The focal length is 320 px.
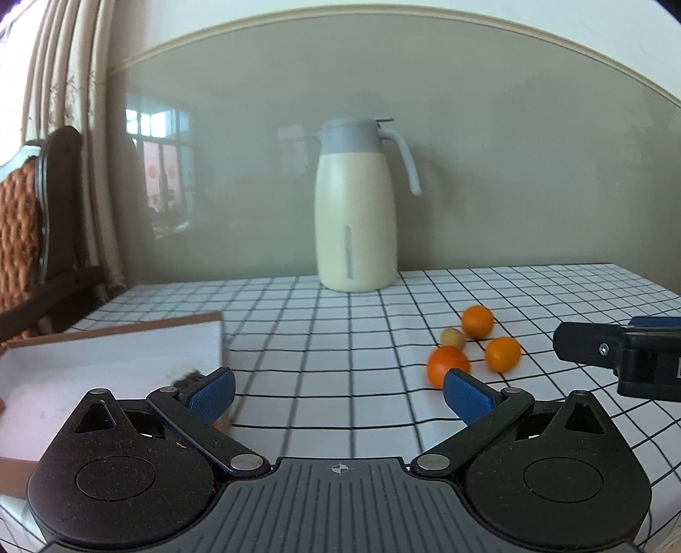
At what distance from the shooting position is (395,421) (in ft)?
0.746

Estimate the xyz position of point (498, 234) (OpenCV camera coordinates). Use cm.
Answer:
(32.9, -12.4, 59.9)

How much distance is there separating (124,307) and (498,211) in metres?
0.751

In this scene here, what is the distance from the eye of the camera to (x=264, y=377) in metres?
0.292

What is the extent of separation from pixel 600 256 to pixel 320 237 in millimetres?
696

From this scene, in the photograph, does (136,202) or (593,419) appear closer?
(593,419)

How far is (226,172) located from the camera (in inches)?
22.64

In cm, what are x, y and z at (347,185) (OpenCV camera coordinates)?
(1.1, -15.9, 45.0)

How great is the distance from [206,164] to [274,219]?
0.188 metres

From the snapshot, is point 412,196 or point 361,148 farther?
point 412,196

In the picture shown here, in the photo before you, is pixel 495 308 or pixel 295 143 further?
pixel 295 143

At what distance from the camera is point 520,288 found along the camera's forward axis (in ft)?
1.554

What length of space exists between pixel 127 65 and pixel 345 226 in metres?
0.686

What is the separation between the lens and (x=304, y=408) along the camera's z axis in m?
0.249

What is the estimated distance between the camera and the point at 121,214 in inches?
23.60

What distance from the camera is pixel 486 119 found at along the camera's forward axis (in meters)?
0.526

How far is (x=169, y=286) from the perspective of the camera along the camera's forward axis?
586mm

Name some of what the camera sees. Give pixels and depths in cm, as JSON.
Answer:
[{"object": "box", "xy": [128, 353], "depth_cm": 29.9}, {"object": "table", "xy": [324, 340], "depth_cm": 35.7}]
